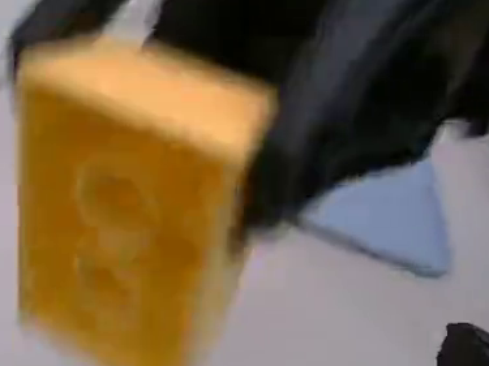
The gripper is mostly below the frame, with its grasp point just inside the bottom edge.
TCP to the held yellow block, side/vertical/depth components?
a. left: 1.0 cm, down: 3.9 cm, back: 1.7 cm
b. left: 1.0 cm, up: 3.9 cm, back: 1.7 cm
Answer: b
